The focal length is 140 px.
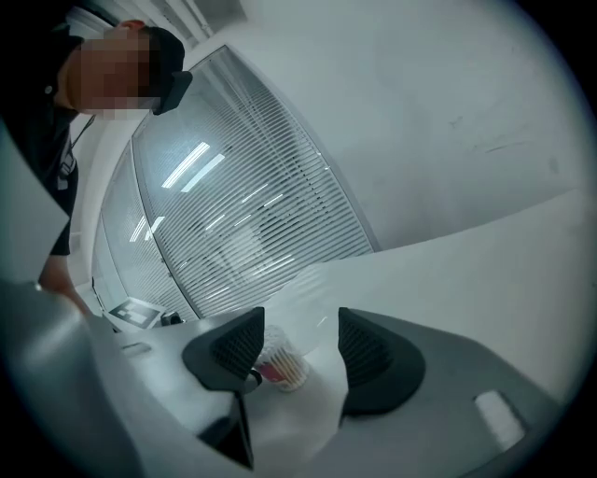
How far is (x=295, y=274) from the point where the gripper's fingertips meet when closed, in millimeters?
559

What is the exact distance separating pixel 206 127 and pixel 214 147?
159 millimetres

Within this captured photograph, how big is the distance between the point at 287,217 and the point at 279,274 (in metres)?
0.274

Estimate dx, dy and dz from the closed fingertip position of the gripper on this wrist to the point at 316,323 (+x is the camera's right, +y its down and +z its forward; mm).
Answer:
(43, 113, 135)

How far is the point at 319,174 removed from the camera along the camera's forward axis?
59.0cm

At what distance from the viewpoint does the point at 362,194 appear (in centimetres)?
56.7

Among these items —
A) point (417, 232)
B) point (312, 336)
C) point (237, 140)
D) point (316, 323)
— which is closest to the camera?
point (312, 336)

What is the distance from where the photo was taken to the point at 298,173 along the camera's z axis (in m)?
0.595

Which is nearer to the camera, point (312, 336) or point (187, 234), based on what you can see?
point (312, 336)

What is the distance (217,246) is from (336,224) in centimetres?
60.2

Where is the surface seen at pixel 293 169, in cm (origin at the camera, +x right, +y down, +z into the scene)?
(-2.0, -29.8, 59.4)

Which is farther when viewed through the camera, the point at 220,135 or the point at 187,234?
the point at 187,234

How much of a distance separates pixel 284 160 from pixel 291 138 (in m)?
0.111

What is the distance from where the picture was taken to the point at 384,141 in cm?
46.1

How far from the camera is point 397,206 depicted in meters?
0.518

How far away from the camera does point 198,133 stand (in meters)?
0.600

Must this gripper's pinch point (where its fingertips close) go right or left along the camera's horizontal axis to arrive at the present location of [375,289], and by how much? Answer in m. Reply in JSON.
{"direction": "right", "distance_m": 0.154}

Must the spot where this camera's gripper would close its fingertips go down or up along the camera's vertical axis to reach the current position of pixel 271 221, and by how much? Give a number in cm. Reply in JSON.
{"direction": "up", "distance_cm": 11.8}

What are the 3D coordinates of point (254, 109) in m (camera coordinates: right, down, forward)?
(-0.223, -0.649, 0.562)

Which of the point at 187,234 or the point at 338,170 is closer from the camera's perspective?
the point at 338,170

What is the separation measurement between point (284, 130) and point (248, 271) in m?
0.708

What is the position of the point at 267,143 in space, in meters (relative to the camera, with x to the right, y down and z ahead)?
(-0.143, -0.436, 0.585)

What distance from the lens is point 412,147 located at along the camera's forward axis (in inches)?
16.11

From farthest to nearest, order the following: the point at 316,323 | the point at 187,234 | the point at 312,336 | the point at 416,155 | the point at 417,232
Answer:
the point at 187,234, the point at 417,232, the point at 416,155, the point at 316,323, the point at 312,336

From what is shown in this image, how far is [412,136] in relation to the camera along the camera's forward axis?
395 millimetres

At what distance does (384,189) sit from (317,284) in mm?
477

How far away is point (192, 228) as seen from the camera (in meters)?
0.680
